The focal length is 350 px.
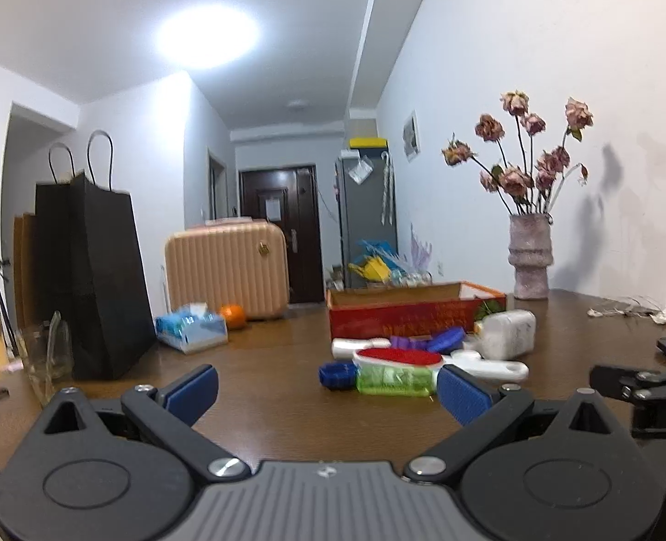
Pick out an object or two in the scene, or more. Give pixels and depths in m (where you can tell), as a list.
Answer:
- green bottle (392, 380): 0.371 m
- glass (45, 357)
- black paper bag (95, 279): 0.429 m

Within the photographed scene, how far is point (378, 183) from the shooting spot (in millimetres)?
3416

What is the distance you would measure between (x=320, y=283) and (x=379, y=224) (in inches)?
79.62

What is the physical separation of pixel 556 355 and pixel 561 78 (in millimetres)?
926

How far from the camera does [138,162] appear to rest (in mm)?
2789

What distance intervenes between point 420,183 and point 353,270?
3.981 feet

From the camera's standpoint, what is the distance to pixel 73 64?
1975 millimetres

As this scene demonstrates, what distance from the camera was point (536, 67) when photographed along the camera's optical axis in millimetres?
908

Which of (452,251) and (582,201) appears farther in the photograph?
(452,251)

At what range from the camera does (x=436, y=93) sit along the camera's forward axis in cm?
194.1

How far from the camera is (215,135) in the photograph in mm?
3910

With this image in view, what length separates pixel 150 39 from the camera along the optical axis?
206.8 cm

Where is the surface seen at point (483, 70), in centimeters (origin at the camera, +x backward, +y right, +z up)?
(-129.0, 69.8, 93.7)

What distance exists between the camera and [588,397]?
0.07 metres

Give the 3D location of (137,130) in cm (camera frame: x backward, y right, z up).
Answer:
(-276.6, -189.7, 138.4)

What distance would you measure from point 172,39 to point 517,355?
3.13 meters

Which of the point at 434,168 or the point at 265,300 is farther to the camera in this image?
the point at 434,168

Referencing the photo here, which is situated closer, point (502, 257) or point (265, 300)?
point (265, 300)
